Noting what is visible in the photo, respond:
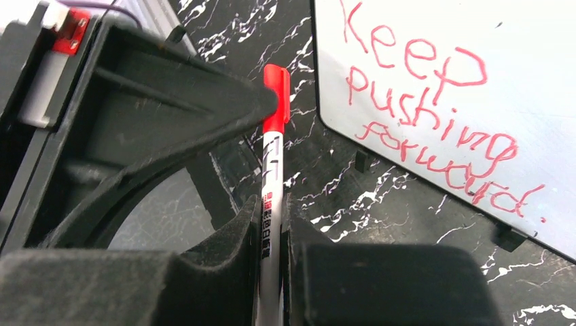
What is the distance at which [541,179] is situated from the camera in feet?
0.699

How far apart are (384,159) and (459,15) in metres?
0.192

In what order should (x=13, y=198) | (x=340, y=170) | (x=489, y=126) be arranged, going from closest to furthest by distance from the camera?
(x=13, y=198) < (x=489, y=126) < (x=340, y=170)

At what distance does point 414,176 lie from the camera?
33.2 cm

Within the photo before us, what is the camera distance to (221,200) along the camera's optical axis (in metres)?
0.454

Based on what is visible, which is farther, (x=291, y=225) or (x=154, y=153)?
(x=154, y=153)

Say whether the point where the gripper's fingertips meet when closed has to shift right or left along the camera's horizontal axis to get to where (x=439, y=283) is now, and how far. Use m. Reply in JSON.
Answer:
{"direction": "right", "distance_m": 0.024}

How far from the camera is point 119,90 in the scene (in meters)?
0.123

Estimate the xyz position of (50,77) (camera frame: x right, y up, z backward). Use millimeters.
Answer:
(-86, 32, -106)

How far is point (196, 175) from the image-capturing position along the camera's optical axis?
1.581 feet

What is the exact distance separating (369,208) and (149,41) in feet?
0.967

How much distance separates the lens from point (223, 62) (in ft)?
1.556

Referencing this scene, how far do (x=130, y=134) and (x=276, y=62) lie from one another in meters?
0.336

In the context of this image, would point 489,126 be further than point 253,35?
No

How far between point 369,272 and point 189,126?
0.117m

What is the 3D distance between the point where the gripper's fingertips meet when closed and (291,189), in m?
0.253

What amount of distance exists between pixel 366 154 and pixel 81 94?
0.293 m

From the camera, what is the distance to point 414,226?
1.077 feet

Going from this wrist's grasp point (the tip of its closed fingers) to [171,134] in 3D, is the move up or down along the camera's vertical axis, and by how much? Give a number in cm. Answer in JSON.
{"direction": "up", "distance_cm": 3.2}

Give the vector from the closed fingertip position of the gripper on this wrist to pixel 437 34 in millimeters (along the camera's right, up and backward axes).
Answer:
(106, 105, -44)

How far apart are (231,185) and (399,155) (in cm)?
25.2

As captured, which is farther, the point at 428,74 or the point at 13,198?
the point at 428,74

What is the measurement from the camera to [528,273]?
0.280 meters

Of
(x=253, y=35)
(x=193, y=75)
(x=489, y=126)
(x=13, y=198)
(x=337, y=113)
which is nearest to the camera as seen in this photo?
(x=13, y=198)

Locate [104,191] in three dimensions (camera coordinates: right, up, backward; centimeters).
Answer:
(-6.8, -0.9, -10.8)

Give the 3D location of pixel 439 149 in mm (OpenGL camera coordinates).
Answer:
(134, 15, -261)

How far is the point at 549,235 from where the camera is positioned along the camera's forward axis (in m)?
0.243
